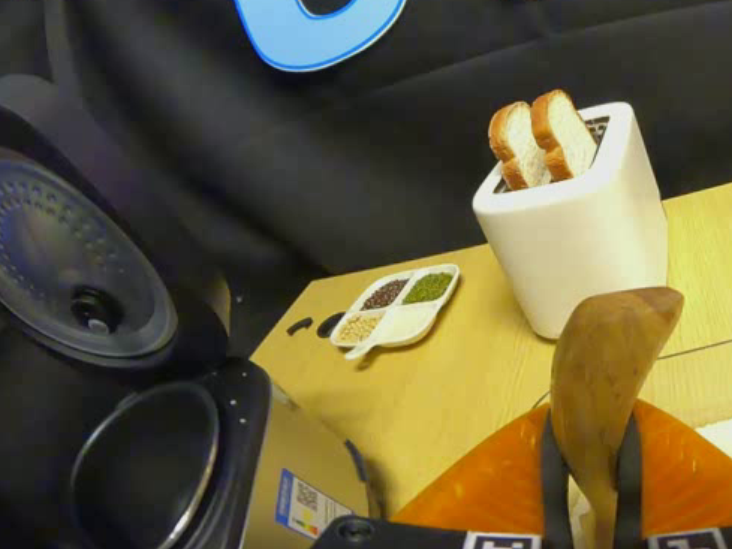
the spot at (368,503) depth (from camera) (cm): 30
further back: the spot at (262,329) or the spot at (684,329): spot at (262,329)
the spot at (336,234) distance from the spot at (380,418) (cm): 41
